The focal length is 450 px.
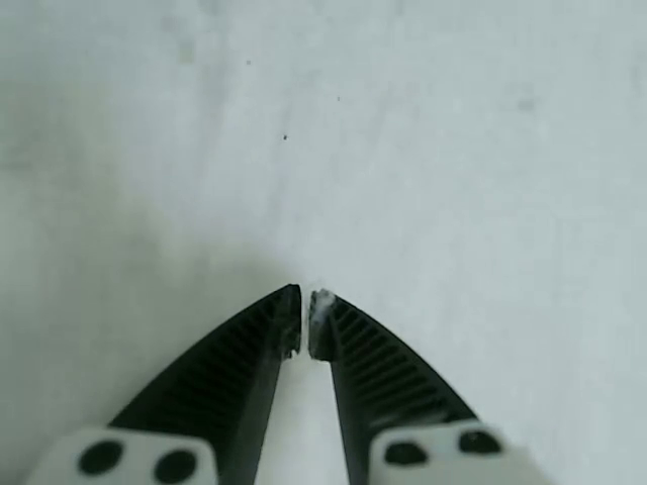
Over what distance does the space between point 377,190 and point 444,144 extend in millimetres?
30

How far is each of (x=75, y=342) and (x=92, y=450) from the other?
7.4 centimetres

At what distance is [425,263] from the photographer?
6.00 inches

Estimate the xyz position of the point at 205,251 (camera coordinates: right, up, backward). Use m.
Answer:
(-0.040, -0.003, -0.145)

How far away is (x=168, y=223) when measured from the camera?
0.146 meters

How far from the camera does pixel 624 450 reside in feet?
0.486

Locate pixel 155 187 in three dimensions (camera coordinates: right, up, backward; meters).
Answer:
(-0.057, 0.018, -0.147)

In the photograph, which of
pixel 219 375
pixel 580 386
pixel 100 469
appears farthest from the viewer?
pixel 580 386

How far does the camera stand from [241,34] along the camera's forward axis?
0.161 m

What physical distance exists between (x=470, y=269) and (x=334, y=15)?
0.103m

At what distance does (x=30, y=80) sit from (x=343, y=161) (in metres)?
0.106

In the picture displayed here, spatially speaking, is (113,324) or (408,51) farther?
(408,51)

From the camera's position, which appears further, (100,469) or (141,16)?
(141,16)

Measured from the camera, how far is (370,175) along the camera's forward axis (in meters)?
0.156

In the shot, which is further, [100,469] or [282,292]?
[282,292]

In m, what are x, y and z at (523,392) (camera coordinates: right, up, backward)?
(0.062, -0.048, -0.148)

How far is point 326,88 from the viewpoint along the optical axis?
16.0 cm

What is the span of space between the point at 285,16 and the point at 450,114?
6.9 cm

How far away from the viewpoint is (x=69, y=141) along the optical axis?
147 millimetres

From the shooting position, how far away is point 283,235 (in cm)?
14.9

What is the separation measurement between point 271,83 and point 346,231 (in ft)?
0.191

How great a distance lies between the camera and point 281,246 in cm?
14.8

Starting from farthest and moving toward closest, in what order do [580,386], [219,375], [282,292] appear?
[580,386] → [282,292] → [219,375]
